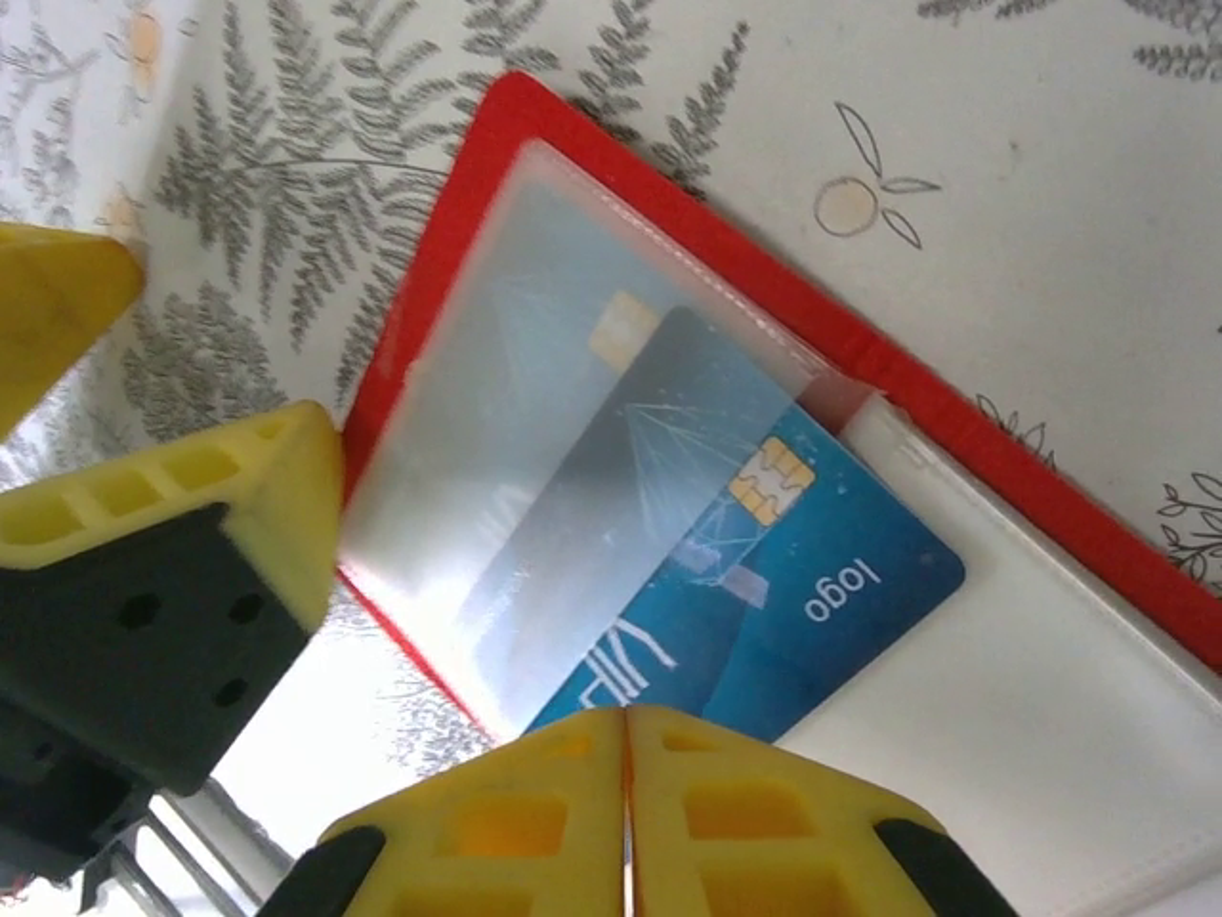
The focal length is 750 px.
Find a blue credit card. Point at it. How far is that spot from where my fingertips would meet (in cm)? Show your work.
Where the fingertips would meet: pixel (626, 742), depth ≈ 9.3 cm
Blue credit card: pixel (808, 568), depth ≈ 10.8 cm
Ahead = object depth - fingertip depth = 10.8 - 9.3 = 1.5 cm
Right of the fingertips ≈ 2.7 cm
Down from the fingertips ≈ -2.0 cm
Total distance = √(ahead² + right² + down²) = √(1.5² + 2.7² + (-2.0)²) = 3.7 cm
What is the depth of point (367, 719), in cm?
17.8
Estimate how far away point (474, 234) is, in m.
0.131
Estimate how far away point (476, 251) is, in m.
0.131
